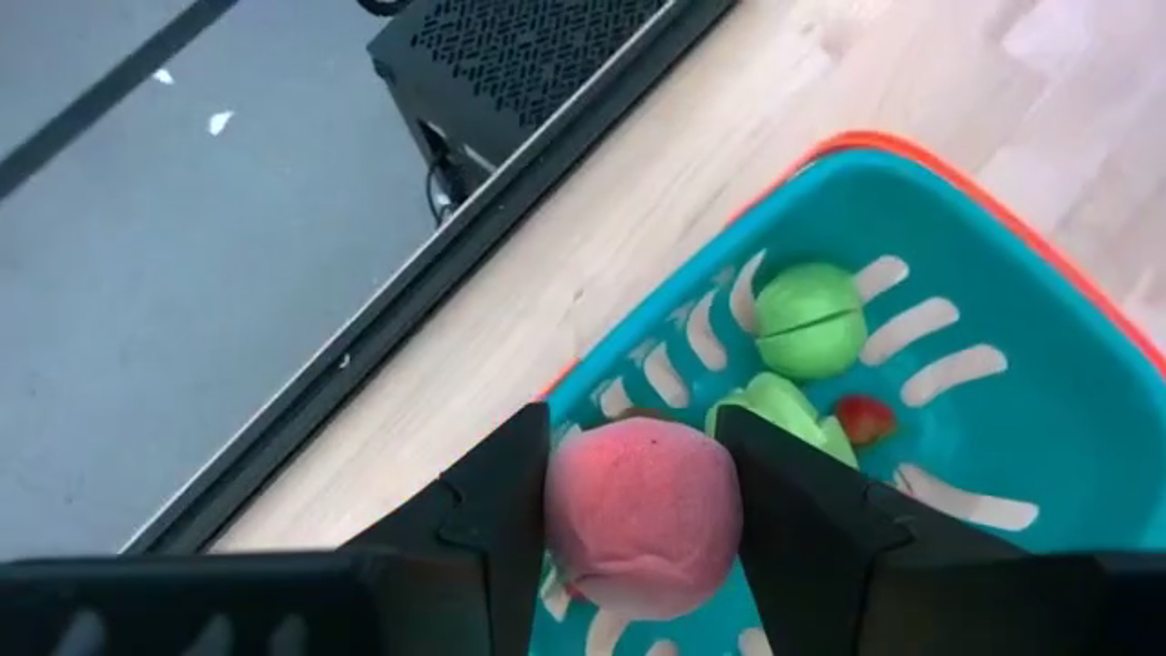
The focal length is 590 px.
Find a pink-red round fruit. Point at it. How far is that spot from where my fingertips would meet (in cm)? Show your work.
Where the fingertips would meet: at (642, 436), depth ≈ 11.0 cm
Pink-red round fruit: at (642, 514), depth ≈ 8.3 cm
Forward = object depth - fingertip depth = 8.3 - 11.0 = -2.7 cm
Right of the fingertips ≈ -0.2 cm
Down from the fingertips ≈ 0.6 cm
Total distance = √(forward² + right² + down²) = √((-2.7)² + (-0.2)² + 0.6²) = 2.8 cm
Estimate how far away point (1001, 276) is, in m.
0.211
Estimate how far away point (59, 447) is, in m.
1.113
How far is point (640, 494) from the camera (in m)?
0.083
